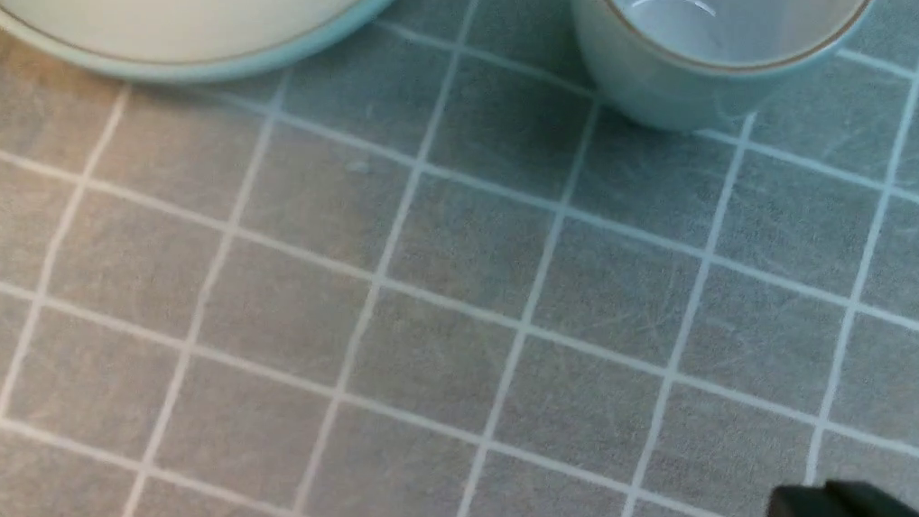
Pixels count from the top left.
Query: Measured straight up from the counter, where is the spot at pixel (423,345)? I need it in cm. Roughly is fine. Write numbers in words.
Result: zero centimetres
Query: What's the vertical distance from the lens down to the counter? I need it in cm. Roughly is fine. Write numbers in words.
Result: twenty-six centimetres
